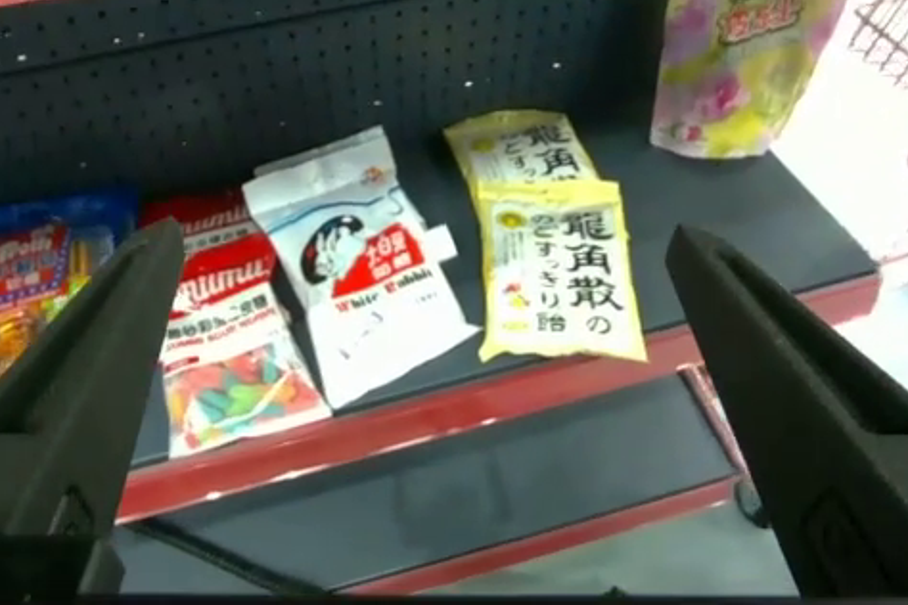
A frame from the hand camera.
1. narrower than 9cm, the yellow bag @ (556, 240)?
no
2. Estimate how far from the lens the yellow bag @ (556, 240) is. Reply in plain English.
The yellow bag @ (556, 240) sits about 56.5cm away.
